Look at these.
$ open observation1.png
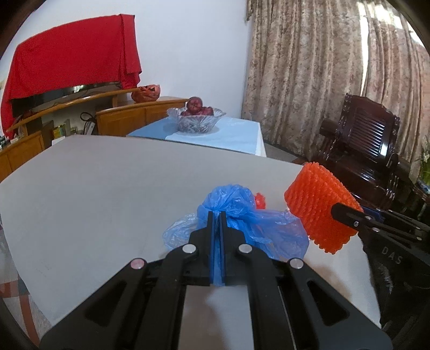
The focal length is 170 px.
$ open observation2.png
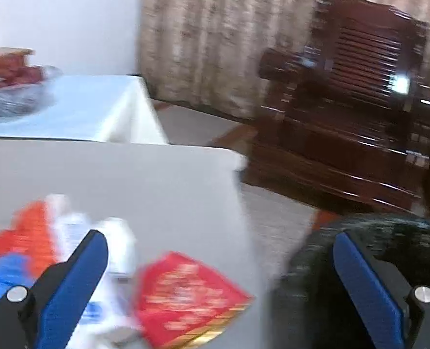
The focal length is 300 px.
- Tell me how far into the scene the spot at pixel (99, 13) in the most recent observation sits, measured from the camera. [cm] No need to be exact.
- Approximately 198 centimeters.
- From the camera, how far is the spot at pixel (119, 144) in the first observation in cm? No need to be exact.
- Approximately 55 centimeters.
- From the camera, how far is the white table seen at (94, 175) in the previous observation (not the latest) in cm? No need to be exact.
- Approximately 36 centimeters.
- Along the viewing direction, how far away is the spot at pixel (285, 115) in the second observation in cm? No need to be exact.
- Approximately 122 centimeters.
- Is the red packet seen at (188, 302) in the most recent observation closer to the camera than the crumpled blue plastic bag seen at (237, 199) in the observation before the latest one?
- No.
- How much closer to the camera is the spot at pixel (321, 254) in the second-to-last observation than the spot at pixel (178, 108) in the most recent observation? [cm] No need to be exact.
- 210 centimeters.
